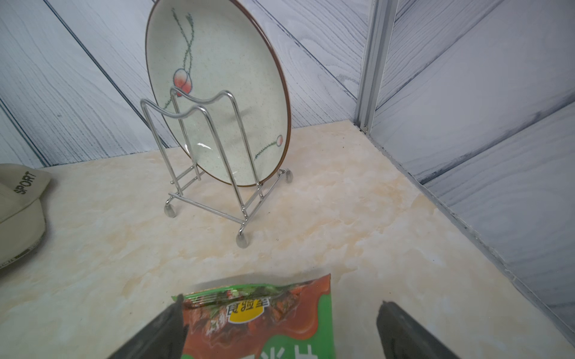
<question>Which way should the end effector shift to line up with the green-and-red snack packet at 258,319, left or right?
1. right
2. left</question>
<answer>2. left</answer>
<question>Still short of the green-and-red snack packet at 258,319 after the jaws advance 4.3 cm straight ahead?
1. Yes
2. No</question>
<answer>2. No</answer>
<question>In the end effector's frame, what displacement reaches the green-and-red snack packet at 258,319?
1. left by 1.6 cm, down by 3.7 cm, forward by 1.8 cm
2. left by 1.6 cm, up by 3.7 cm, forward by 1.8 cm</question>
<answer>1. left by 1.6 cm, down by 3.7 cm, forward by 1.8 cm</answer>
